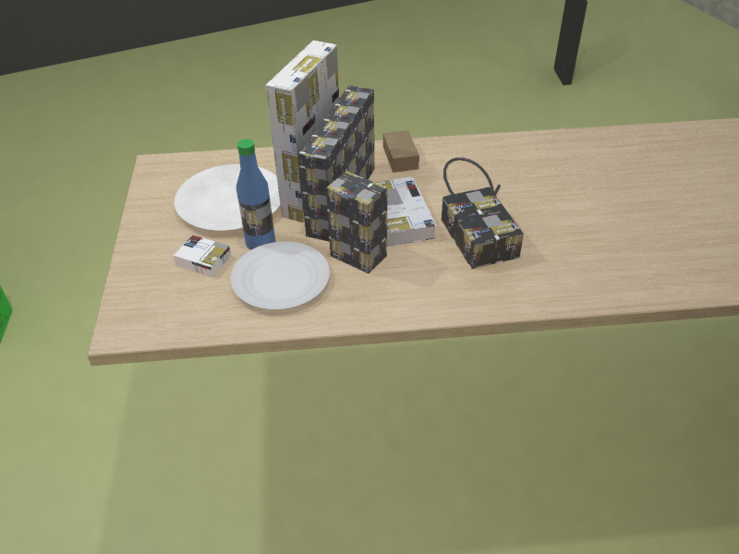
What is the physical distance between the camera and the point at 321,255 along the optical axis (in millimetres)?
1399

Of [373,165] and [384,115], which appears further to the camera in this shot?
[384,115]

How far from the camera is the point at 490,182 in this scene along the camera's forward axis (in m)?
1.58

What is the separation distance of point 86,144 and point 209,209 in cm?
185.2

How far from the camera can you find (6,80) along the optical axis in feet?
11.55

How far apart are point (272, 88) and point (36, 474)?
129.7cm

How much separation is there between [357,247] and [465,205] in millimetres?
240

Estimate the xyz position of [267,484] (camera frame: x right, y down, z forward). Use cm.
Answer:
(-26.9, 54.6, 191.4)

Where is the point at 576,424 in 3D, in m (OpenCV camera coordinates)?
(0.582, 0.413, 2.038)

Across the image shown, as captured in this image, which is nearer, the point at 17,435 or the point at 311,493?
the point at 311,493

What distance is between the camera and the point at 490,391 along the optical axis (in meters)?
2.13

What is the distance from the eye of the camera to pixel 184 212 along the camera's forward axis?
1499 mm

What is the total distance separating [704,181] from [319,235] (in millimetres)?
850

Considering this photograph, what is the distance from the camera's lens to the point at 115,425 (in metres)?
2.06

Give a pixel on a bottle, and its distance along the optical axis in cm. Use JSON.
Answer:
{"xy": [253, 198], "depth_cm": 134.5}

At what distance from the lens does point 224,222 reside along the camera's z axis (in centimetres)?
149.3

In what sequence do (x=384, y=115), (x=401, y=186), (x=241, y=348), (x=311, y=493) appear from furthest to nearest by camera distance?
1. (x=384, y=115)
2. (x=311, y=493)
3. (x=401, y=186)
4. (x=241, y=348)

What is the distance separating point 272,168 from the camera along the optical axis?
163.9 centimetres
